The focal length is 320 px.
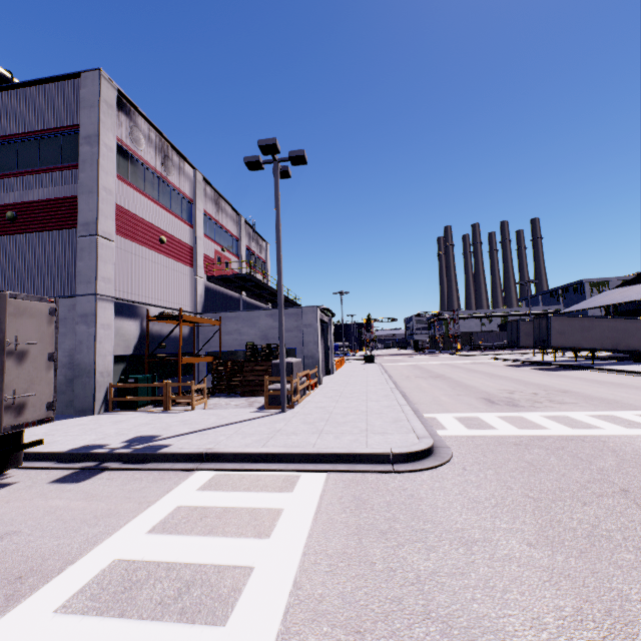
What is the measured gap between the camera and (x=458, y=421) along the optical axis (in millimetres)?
10523

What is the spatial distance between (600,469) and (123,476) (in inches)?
385

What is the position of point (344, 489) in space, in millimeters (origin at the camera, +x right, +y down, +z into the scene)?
(430, 3085, 5859)

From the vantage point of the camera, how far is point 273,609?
3.22 metres

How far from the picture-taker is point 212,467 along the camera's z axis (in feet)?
23.2

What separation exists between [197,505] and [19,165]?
59.4 ft

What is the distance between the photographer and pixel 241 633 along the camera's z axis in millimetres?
2959

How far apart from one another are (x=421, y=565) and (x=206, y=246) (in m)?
23.3

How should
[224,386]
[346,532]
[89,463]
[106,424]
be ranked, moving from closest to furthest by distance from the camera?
1. [346,532]
2. [89,463]
3. [106,424]
4. [224,386]

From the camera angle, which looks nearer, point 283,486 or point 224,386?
point 283,486

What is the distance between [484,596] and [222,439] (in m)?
6.81

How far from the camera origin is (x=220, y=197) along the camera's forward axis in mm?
26234

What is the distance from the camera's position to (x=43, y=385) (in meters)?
7.13

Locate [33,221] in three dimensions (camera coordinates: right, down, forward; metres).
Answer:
(-12.73, -4.38, 14.22)

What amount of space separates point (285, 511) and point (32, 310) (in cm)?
686

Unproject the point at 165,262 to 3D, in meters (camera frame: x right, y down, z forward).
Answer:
(-8.89, -3.31, 18.41)

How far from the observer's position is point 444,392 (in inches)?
661

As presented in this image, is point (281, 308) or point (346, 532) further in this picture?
point (281, 308)

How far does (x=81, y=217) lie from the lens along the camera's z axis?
13.6 meters

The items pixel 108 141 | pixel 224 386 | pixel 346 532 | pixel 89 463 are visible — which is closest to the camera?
pixel 346 532

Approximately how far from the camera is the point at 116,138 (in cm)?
1513

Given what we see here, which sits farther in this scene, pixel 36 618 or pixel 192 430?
pixel 192 430

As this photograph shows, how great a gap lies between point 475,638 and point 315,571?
1.69 metres
